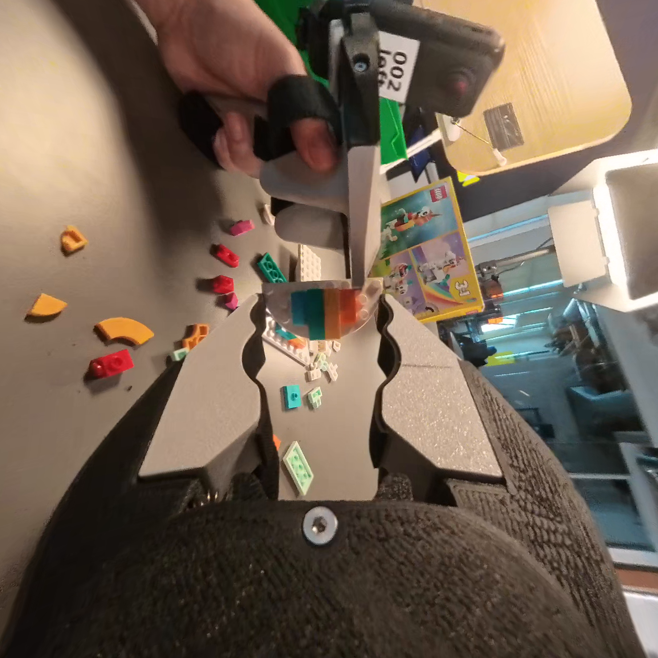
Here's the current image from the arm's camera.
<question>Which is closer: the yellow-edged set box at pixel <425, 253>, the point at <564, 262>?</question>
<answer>the yellow-edged set box at pixel <425, 253></answer>
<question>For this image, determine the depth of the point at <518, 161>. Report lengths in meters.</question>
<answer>The depth is 0.418 m.</answer>
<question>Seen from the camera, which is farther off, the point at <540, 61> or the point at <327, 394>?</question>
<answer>That's the point at <540, 61>.</answer>
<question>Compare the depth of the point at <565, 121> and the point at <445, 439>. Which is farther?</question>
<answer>The point at <565, 121> is the more distant one.</answer>
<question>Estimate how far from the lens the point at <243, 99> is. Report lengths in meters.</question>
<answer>Roughly 0.171 m from the viewpoint.</answer>
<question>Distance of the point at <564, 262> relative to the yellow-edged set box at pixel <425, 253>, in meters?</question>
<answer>About 0.443 m apart.</answer>
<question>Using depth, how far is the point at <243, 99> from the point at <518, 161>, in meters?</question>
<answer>Around 0.417 m, point to point.</answer>
